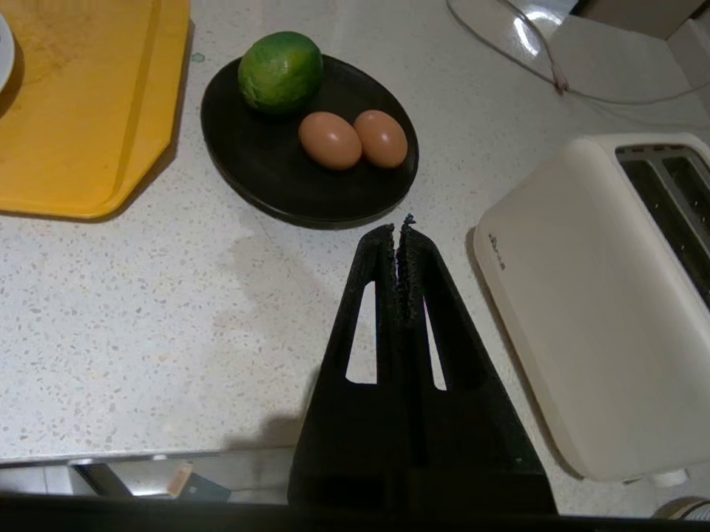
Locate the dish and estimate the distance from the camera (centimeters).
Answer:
(273, 162), 41.6 centimeters

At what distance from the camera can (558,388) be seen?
0.36 metres

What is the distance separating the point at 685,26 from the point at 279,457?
0.90m

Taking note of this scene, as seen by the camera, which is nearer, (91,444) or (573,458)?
(91,444)

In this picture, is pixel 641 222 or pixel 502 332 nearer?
pixel 641 222

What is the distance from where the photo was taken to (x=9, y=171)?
347 millimetres

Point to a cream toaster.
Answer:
[650, 295]

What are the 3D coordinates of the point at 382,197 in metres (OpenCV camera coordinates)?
(0.025, -0.061, 0.428)

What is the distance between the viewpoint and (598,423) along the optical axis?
1.088 feet

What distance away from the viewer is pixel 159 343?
0.33m

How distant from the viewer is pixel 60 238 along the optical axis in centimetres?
33.9

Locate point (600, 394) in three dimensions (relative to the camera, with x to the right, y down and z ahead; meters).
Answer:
(0.169, 0.089, 0.327)

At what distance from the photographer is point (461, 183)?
19.32 inches

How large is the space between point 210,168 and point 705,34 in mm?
821

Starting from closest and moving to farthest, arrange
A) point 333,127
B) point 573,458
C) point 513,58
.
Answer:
point 573,458 → point 333,127 → point 513,58

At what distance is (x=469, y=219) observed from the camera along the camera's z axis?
472 mm

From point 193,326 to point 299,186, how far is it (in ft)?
0.49

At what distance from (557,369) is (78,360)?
1.105 ft

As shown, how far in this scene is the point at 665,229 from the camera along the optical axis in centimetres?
30.1
